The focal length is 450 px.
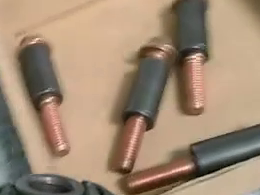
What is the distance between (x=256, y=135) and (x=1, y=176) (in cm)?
12.1

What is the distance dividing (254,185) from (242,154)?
0.014 meters

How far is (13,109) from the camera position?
192 millimetres

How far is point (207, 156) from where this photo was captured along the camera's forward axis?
0.195 m

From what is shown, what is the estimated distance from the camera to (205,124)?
0.223 meters

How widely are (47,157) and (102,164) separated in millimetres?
27

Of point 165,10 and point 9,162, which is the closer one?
point 9,162

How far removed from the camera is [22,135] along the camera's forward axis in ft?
0.601

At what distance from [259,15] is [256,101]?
58mm

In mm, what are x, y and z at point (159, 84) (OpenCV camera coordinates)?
(14, -6, 224)

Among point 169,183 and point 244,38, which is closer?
point 169,183

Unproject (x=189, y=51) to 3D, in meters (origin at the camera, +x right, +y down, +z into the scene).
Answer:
(0.030, -0.023, 0.235)

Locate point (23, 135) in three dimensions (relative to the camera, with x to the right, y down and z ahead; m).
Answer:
(-0.044, 0.016, 0.183)

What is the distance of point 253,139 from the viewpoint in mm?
197

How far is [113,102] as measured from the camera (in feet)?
0.778

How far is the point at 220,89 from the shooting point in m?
0.234

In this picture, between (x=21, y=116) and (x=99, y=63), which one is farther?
(x=99, y=63)

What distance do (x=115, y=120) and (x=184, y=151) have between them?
0.038 m

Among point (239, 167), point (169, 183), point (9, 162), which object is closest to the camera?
point (239, 167)

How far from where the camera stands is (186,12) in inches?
9.74

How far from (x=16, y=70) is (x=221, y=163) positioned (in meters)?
0.110

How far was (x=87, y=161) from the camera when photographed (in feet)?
0.714

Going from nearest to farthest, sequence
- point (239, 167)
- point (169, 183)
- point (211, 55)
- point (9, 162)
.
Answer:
1. point (239, 167)
2. point (169, 183)
3. point (9, 162)
4. point (211, 55)
